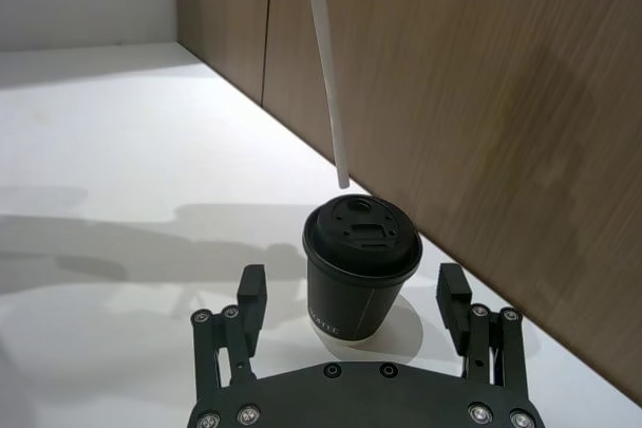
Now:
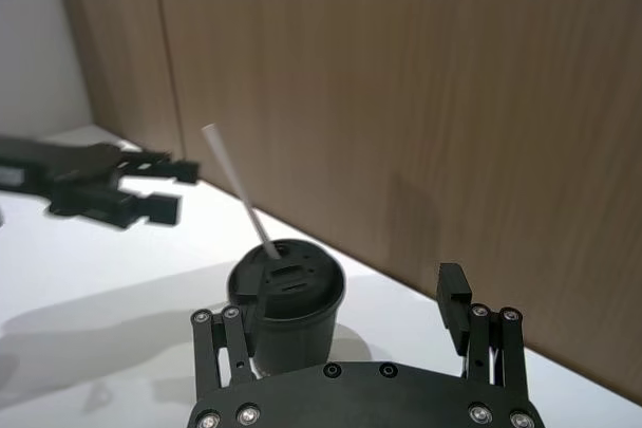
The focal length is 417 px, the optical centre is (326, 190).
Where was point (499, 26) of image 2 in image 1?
[618, 9]
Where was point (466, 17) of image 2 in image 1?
out of view
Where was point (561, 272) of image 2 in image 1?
[623, 282]
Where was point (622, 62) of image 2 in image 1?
out of view
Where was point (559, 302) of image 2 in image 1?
[613, 313]
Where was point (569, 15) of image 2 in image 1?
out of view
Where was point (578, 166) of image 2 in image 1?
out of view
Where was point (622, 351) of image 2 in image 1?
out of view
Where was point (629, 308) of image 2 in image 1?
out of view
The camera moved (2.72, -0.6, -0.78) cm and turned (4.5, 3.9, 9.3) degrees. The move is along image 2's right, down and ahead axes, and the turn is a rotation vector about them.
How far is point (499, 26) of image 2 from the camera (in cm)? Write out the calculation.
In image 1: (618, 9)
Lens distortion: small
Without the rotation = (618, 9) rotated by (-4.5, -3.9, -9.3) degrees = (541, 14)
Shift in x = 541 − 499 = 42 px
Pixels from centre = 541 − 326 = 215 px
Depth = (focal length × move right − pixels from centre × move ahead) / shift = (417 × 2.72 − 215 × (-0.78)) / 42 = (1134.24 − (-167.7)) / 42 = 1301.94 / 42 = 31.0 cm
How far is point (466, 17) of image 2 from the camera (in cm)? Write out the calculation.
In image 1: out of view, so can't triangulate
Depth ≈ 31.5 cm
